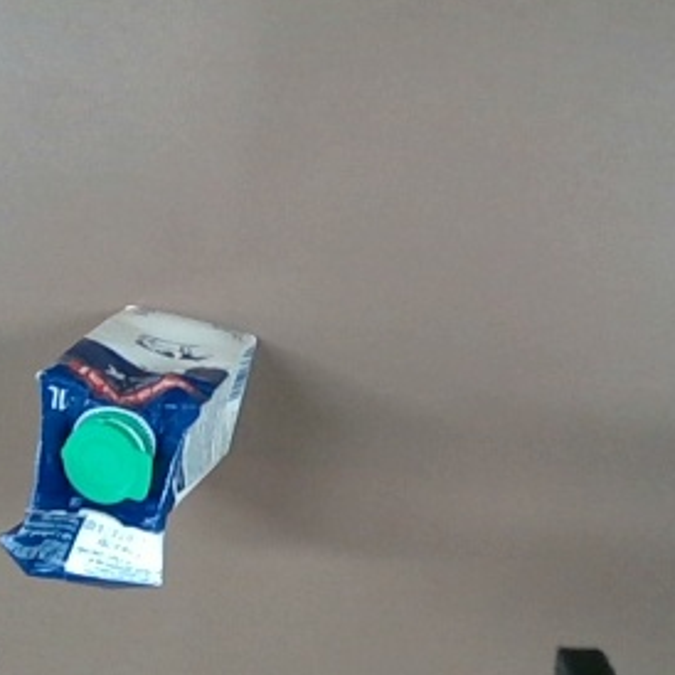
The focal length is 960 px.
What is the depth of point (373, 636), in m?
0.56
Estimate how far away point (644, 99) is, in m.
0.52
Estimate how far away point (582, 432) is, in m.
0.55
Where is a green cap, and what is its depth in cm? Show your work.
Pixel: (107, 454)
Opposite edges: (108, 407), (108, 503)
Span in pixels = 503 − 407 = 96 px
Actual span ≈ 3.5 cm
Distance from the camera = focal length × actual span ÷ span in pixels = 960 × 3.5 ÷ 96 = 35.0 cm
